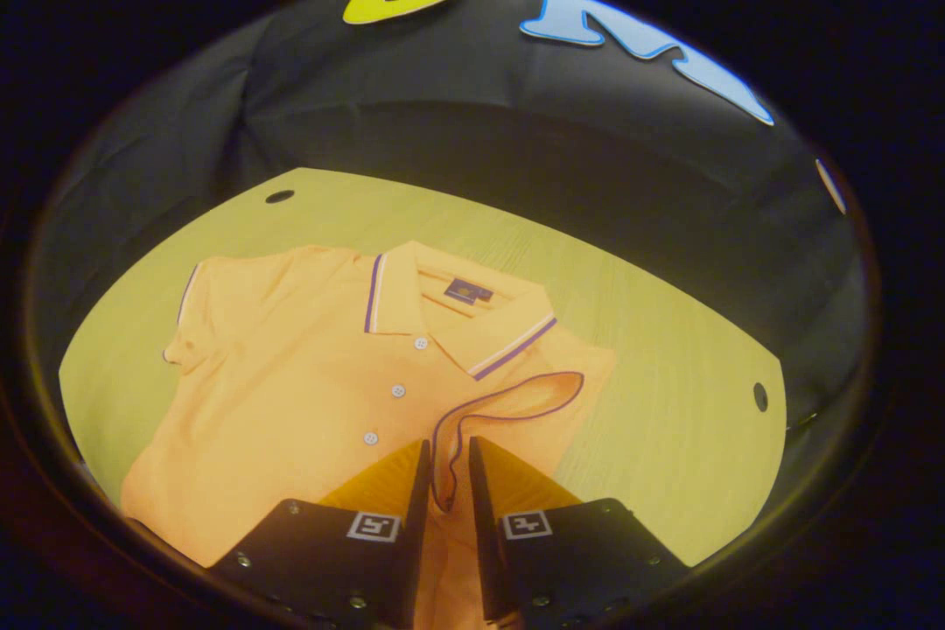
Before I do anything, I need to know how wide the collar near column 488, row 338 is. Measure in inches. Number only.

6.1

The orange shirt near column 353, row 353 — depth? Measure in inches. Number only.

7.8

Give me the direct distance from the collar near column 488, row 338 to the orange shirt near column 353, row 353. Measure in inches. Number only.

4.2

